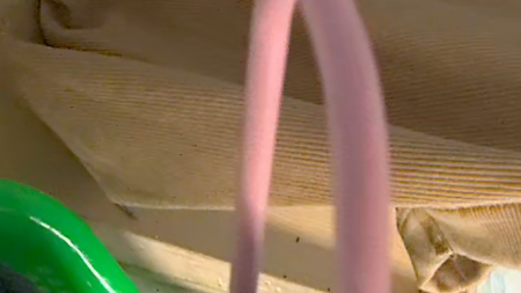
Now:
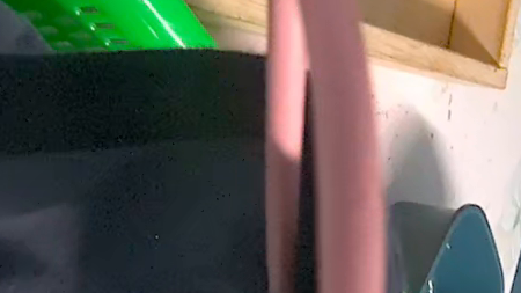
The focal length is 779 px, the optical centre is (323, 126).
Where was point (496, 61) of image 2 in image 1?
out of view
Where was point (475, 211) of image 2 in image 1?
out of view
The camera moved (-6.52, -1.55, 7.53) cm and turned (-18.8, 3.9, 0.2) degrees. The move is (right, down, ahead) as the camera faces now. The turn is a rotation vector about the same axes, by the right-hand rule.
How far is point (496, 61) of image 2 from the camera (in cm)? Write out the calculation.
Match in image 1: out of view, so can't triangulate
Depth ≈ 59.4 cm
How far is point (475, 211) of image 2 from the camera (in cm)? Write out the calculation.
Match in image 1: out of view, so can't triangulate
Depth ≈ 55.3 cm
